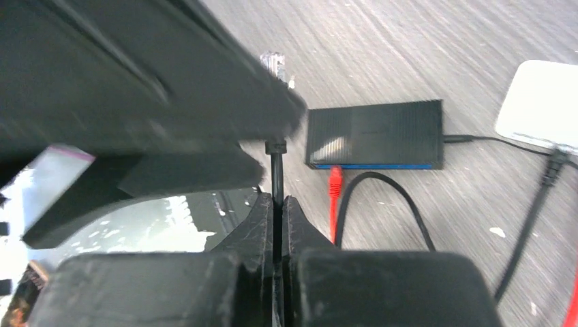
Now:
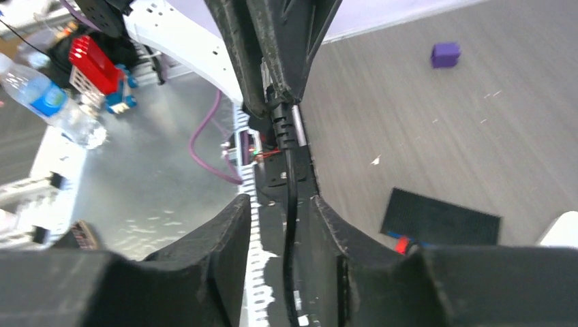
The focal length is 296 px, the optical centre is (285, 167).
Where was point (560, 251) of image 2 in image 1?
on the gripper
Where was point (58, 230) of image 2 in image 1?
[18, 276]
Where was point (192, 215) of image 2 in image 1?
[126, 218]
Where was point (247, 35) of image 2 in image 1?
moved
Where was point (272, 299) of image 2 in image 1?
hidden
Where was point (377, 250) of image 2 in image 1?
on the gripper
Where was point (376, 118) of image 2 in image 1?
[280, 32]
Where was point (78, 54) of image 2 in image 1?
out of view
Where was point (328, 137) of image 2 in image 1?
hidden
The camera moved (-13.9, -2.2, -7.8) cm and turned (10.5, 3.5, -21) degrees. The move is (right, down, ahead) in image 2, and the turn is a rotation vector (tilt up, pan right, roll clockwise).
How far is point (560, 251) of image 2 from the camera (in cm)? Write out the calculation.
Same point in image 1: it moves with the camera, so can't triangulate
Depth ≈ 3.5 cm
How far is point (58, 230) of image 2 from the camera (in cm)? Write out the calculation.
Same point in image 1: (18, 276)
Lens distortion: small
Corrected for the turn = (18, 276) rotated by (-10.5, -3.5, 21) degrees = (-69, 227)
Disparity in x = -69 − 58 = -127 px
Pixels from centre = -69 − 285 = -354 px
Depth = (focal length × move right − pixels from centre × move ahead) ÷ disparity = (296 × (-13.9) − (-354) × (-7.8)) ÷ (-127) = (-4114.4 − 2761.2) ÷ (-127) = -6875.6 ÷ (-127) = 54.1 cm
